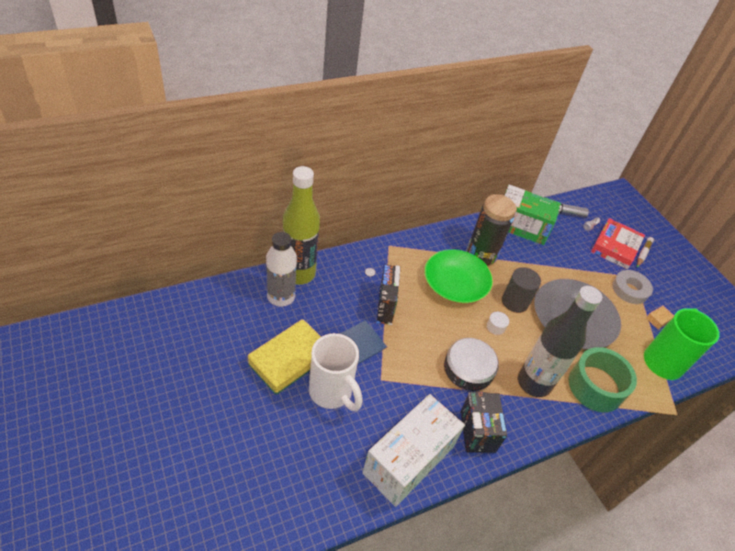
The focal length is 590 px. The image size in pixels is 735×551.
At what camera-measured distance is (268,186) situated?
4.215ft

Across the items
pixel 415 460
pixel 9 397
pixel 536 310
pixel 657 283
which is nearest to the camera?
pixel 415 460

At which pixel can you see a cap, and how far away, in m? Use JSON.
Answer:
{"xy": [497, 323], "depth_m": 1.017}

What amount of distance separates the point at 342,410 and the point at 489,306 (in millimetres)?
343

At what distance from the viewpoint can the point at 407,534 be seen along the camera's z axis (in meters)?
1.619

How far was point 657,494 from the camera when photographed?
177.7 centimetres

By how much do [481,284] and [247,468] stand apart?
52.6 cm

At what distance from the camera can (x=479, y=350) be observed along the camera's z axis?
96.1 cm

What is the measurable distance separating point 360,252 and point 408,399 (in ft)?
1.043

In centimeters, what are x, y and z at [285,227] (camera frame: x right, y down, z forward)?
(-13.4, -7.9, 96.2)

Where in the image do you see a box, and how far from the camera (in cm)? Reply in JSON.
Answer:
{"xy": [412, 449], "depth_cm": 79.4}

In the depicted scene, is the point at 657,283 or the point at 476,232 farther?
the point at 657,283

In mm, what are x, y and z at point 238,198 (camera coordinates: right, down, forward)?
(-278, -165, 1274)

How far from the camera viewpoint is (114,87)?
2.568 m

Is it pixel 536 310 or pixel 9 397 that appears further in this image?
pixel 536 310

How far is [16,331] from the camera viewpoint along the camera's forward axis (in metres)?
0.927

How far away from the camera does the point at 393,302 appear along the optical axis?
3.181 feet

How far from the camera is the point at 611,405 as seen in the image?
3.070 feet

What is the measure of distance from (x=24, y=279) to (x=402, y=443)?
87.4 cm
